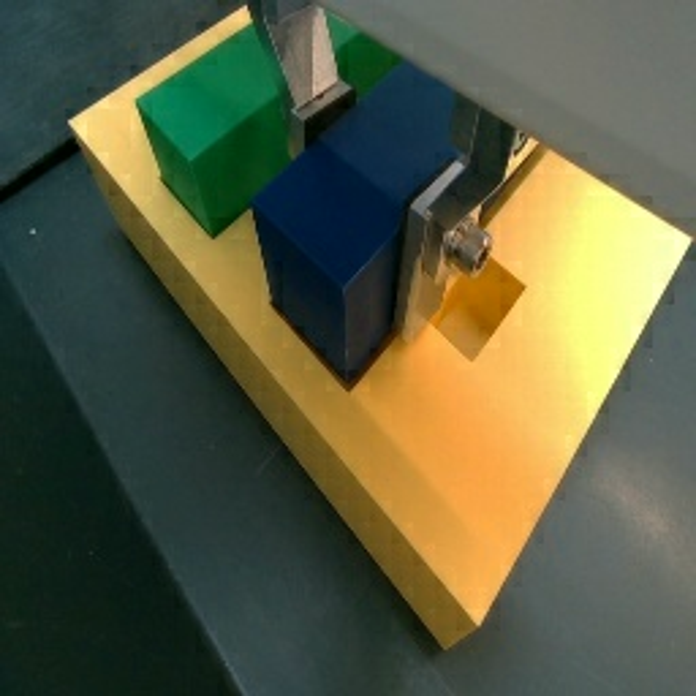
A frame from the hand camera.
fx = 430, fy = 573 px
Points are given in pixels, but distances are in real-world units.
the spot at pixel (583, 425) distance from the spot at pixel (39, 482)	6.9 inches
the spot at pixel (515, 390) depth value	5.2 inches
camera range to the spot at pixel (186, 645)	5.7 inches
